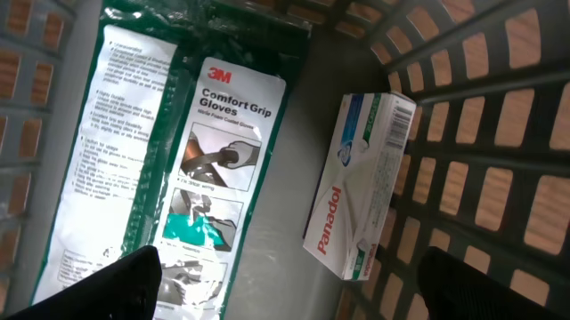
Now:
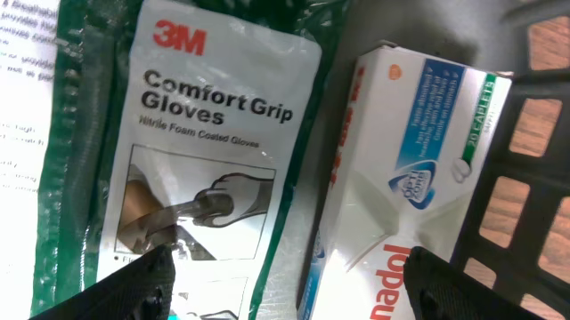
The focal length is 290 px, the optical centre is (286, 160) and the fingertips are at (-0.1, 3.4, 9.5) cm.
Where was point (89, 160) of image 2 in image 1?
[173, 128]
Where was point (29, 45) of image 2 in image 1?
[156, 76]
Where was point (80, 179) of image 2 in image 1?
[168, 136]
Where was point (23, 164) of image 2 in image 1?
[144, 128]
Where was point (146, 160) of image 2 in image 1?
[199, 130]
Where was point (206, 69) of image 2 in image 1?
[230, 89]
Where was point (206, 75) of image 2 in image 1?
[230, 92]
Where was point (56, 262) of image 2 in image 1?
[149, 179]
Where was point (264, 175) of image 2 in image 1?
[255, 144]
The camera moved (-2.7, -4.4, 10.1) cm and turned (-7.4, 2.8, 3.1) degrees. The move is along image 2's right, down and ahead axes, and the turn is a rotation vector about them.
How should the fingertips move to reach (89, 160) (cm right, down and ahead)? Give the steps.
In image 1: (173, 128)
Lens distortion: small
Without the rotation = (173, 128) rotated by (7.4, -2.8, -3.1) degrees = (151, 95)
Parallax in y = 95 − 160 = -65 px
Pixels from centre = 95 − 160 = -65 px
Depth = (focal length × move down − pixels from centre × move ahead) ÷ parallax = (290 × (-4.4) − (-65) × 10.1) ÷ (-65) = (-1276 − (-656.5)) ÷ (-65) = -619.5 ÷ (-65) = 9.5 cm
Right of the camera = (x − centre x) × depth ÷ focal length = (89 − 286) × 9.5 ÷ 290 = -6.5 cm
Down from the camera = (y − centre y) × depth ÷ focal length = (160 − 160) × 9.5 ÷ 290 = 0.0 cm
Offset = (right, down, depth) − fingertips = (-6.5, 0.0, 9.5) − (-0.1, 3.4, 9.5) = (-6.4, -3.4, 0.0) cm
Between the fingers? no
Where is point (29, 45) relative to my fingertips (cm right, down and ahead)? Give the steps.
In image 1: (156, 76)
Lens distortion: small
Without the rotation = (156, 76) rotated by (7.4, -2.8, -3.1) degrees = (126, 39)
Parallax in x = 126 − 29 = 97 px
Pixels from centre = 126 − 286 = -160 px
Depth = (focal length × move right − pixels from centre × move ahead) ÷ parallax = (290 × (-2.7) − (-160) × 10.1) ÷ 97 = (-783 − (-1616)) ÷ 97 = 833 ÷ 97 = 8.6 cm
Right of the camera = (x − centre x) × depth ÷ focal length = (29 − 286) × 8.6 ÷ 290 = -7.6 cm
Down from the camera = (y − centre y) × depth ÷ focal length = (45 − 160) × 8.6 ÷ 290 = -3.4 cm
Offset = (right, down, depth) − fingertips = (-7.6, -3.4, 8.6) − (-0.1, 3.4, 9.5) = (-7.5, -6.8, -0.9) cm
Between the fingers? no
